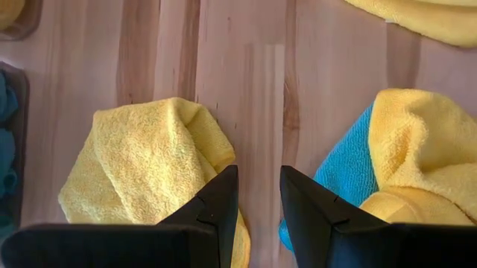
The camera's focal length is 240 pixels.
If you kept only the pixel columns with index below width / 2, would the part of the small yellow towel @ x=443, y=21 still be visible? no
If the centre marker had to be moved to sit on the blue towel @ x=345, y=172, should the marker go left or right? right
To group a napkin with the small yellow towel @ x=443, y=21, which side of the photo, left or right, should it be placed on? right
